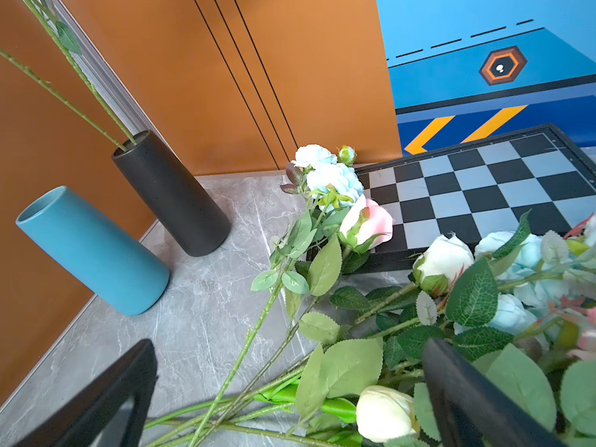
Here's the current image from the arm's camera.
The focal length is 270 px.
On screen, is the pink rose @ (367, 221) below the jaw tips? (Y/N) N
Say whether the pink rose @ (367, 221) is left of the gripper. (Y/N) N
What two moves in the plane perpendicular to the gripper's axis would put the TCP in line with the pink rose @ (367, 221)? 8.4 centimeters to the right; 6.7 centimeters down
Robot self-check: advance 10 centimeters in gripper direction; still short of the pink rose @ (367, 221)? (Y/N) Y
